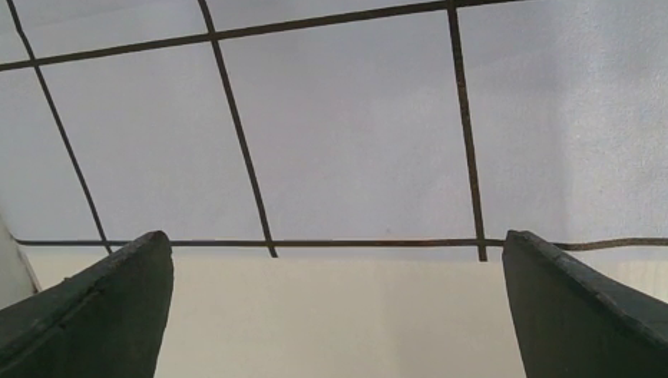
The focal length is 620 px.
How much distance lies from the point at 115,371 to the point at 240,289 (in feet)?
0.509

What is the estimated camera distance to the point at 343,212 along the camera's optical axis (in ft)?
0.751

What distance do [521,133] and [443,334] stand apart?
3.54 inches

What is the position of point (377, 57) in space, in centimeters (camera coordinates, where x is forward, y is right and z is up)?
(19.6, 1.4, 4.2)

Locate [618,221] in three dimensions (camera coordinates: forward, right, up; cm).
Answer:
(19.6, 9.1, -1.0)

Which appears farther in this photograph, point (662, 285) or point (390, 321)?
point (390, 321)

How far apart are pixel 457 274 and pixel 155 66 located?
13.4cm

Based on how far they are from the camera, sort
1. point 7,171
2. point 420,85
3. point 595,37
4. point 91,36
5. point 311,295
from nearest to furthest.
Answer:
point 595,37
point 420,85
point 91,36
point 311,295
point 7,171

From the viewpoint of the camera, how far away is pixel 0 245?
0.342 metres

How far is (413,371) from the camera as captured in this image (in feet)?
0.839

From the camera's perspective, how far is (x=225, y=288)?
268mm

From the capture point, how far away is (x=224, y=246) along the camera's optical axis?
10.07 inches

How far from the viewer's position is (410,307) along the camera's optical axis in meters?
0.240

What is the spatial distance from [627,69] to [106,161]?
0.197m

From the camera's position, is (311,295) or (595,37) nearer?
(595,37)

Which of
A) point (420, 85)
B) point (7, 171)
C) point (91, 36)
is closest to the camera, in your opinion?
point (420, 85)

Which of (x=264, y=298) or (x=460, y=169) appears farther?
(x=264, y=298)

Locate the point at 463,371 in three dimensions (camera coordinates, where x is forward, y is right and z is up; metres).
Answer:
(0.247, 0.052, -0.073)

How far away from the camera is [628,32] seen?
16.8 cm

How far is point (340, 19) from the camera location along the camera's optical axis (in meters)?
0.194

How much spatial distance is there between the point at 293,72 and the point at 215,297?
0.378 ft

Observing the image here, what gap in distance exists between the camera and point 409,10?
0.609 ft
